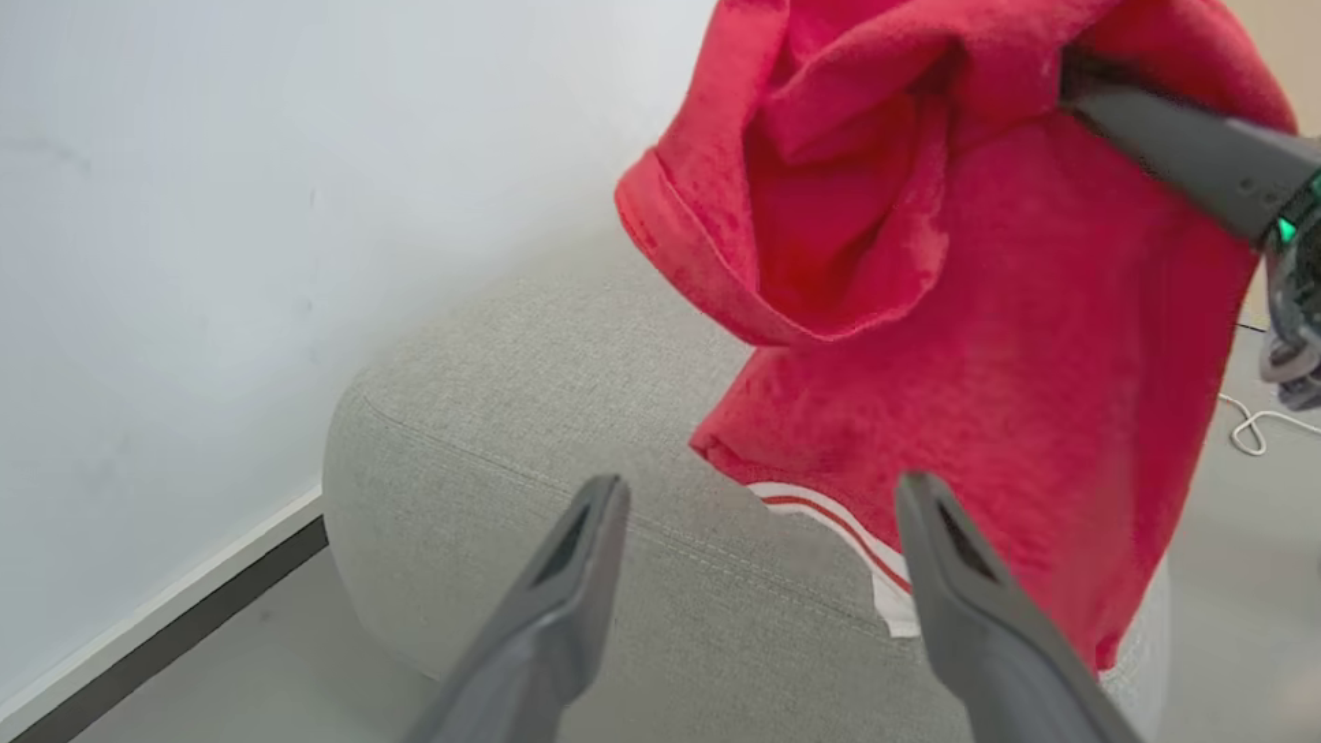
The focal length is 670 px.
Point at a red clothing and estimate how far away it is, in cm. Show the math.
Pixel: (980, 290)
Edge pixels: (691, 85), (1223, 361)
Apparent span = √((1223 - 691)² + (361 - 85)²) = 599 px
Real span ≈ 16.5 cm
Distance = focal length · real span / apparent span = 670 · 16.5 / 599 = 18.5 cm
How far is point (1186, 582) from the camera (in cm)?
84.2
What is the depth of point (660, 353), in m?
0.443
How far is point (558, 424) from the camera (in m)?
0.402
